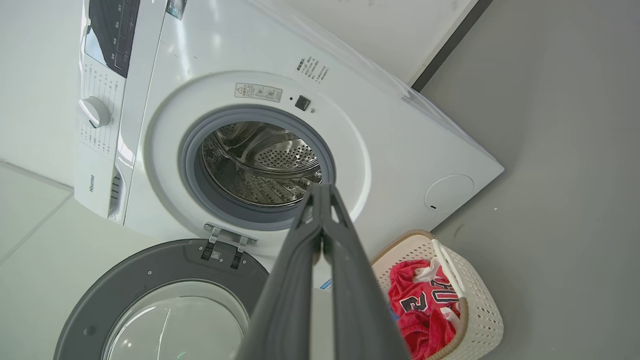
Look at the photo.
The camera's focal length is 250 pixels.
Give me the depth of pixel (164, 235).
630 mm

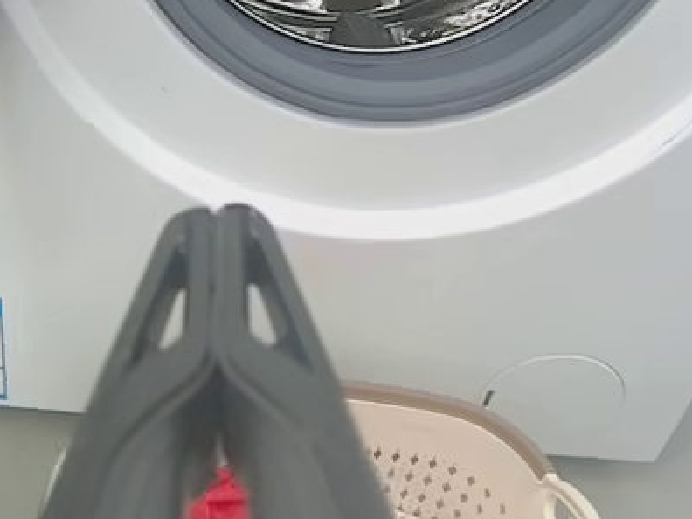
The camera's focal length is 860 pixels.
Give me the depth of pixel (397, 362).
657 mm

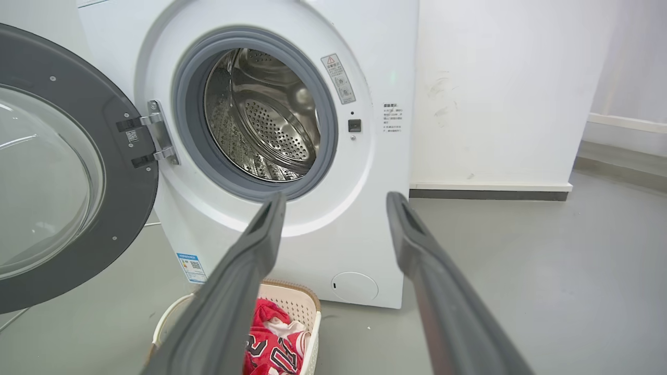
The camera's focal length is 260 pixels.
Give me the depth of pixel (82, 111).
424 mm

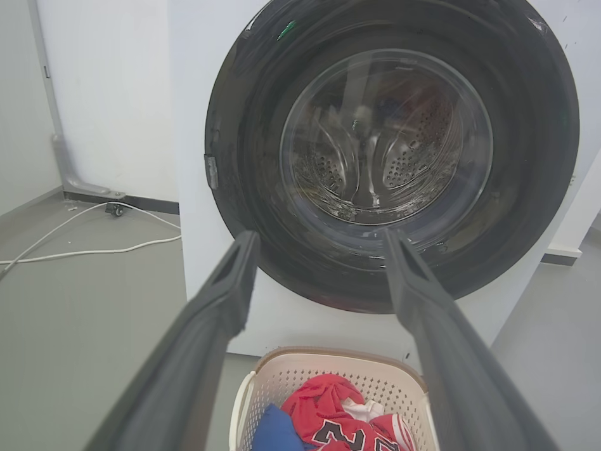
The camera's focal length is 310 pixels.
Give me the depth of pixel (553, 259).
1123 mm

